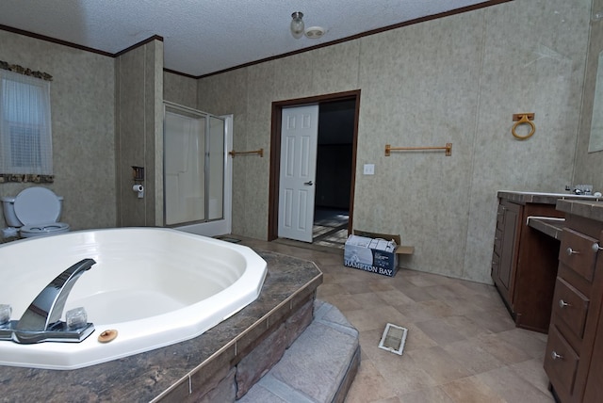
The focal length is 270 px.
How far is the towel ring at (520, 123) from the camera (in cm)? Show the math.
Edges: (523, 113), (523, 140)
True size ≈ 22.7 cm
Apparent size = 140 - 113 = 27 px
Depth = focal length * true size / apparent size = 270 * 22.7 / 27 = 227.0 cm
